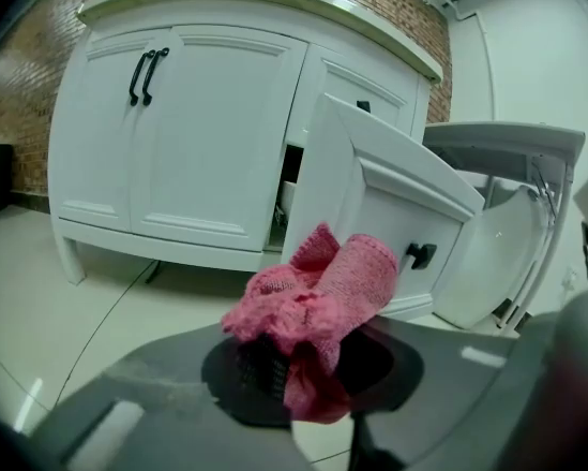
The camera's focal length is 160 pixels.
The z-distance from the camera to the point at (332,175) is 11.0 centimeters.
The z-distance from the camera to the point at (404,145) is 10.4 centimeters.
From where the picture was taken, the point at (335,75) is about 23.2 centimeters away.
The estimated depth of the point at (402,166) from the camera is 11.0 centimeters.
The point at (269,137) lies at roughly 26.5 centimeters from the camera.
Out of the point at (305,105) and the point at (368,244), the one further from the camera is the point at (305,105).
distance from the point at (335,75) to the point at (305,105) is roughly 9.9 centimeters
